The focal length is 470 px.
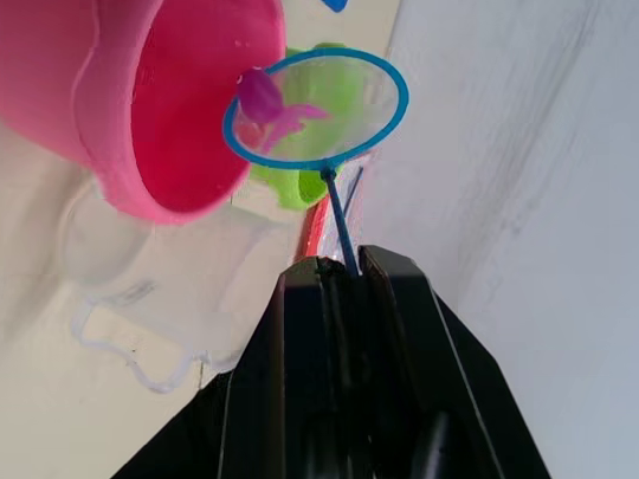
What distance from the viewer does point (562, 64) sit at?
673 mm

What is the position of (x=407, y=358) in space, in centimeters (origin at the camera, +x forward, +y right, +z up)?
(6.1, 1.2, -1.6)

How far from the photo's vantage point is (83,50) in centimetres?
15.2

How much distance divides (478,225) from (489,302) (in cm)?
13.8

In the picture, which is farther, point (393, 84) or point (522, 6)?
point (522, 6)

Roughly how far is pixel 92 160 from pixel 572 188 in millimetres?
725

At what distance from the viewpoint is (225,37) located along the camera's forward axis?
215mm

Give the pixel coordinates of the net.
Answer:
[317, 107]

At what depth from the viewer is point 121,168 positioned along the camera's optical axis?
0.158 m

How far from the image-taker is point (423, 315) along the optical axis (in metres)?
0.066

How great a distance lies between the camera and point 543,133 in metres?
0.716

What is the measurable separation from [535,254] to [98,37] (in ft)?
2.477

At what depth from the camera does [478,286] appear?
0.820 meters

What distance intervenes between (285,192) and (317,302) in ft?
0.970

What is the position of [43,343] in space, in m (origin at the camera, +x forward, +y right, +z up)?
(0.291, -0.179, -0.067)

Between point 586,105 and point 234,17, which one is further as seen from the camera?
point 586,105

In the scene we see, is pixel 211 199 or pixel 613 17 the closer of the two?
pixel 211 199

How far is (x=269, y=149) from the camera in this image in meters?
0.191
